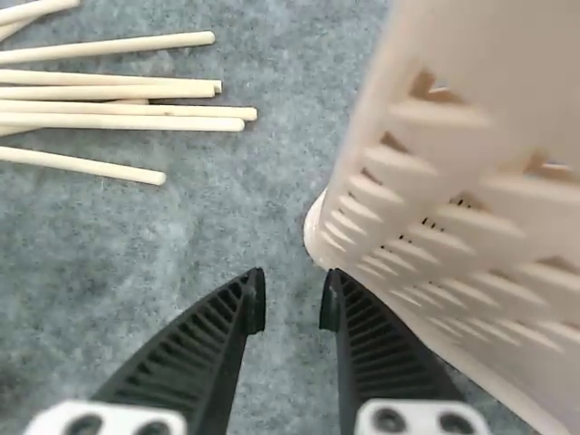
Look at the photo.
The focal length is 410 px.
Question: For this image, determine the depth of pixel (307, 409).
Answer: From where the picture was taken, pixel (307, 409) is about 15.9 centimeters away.

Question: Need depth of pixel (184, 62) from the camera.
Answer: Along the camera's viewing axis, pixel (184, 62) is 19.4 centimeters out.

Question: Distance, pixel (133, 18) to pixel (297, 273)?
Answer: The vector from pixel (133, 18) to pixel (297, 273) has a length of 14.5 centimeters.

